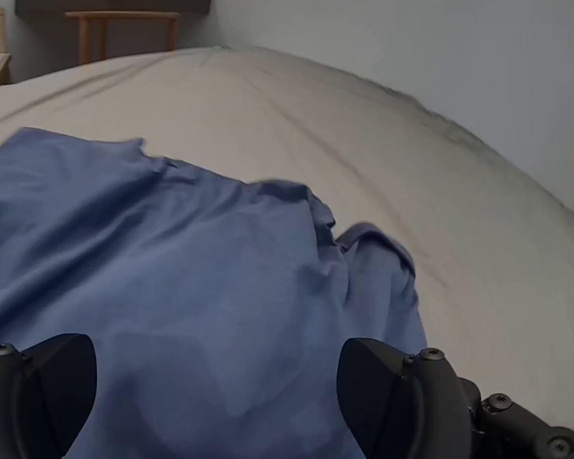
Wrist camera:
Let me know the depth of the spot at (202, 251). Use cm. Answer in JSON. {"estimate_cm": 16.6}
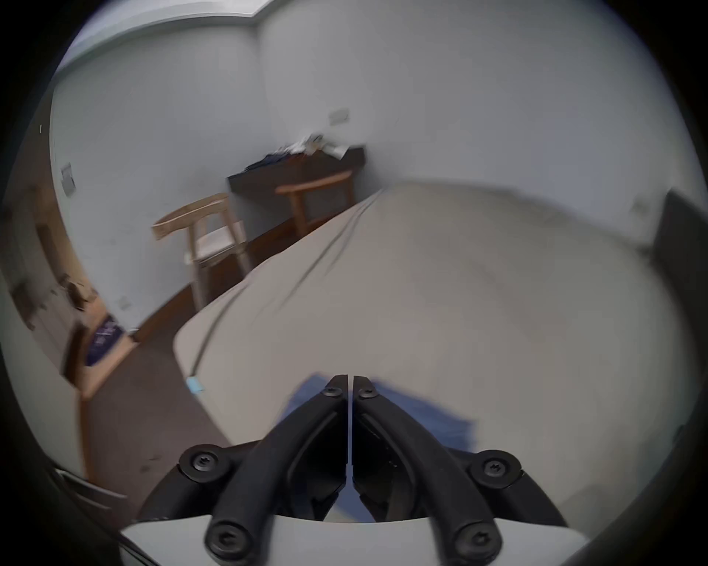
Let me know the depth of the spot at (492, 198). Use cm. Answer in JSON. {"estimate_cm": 104.5}
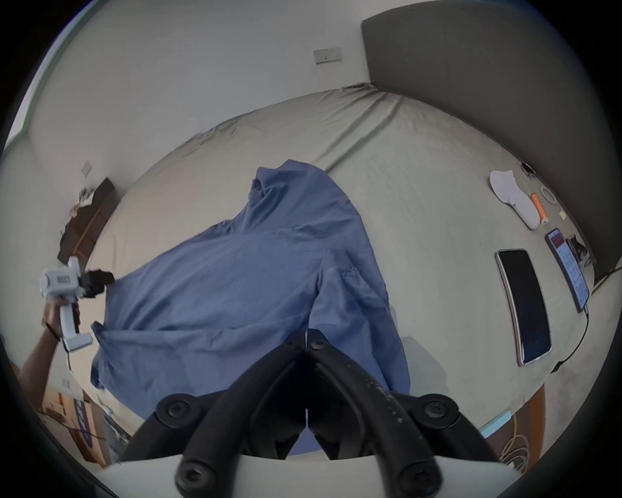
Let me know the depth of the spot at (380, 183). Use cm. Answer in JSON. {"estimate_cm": 29.2}
